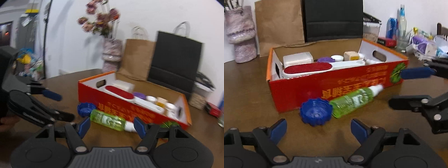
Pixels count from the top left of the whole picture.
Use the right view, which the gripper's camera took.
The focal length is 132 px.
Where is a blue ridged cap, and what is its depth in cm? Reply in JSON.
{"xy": [316, 111], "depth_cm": 20.9}
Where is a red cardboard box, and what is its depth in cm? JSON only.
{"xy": [319, 87], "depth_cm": 23.1}
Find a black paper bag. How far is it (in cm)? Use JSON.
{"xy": [334, 9], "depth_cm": 47.2}
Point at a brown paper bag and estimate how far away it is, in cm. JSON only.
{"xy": [279, 23], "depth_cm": 49.5}
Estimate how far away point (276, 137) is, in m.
0.107
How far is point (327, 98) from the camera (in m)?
0.250
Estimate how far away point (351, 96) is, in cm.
22.5
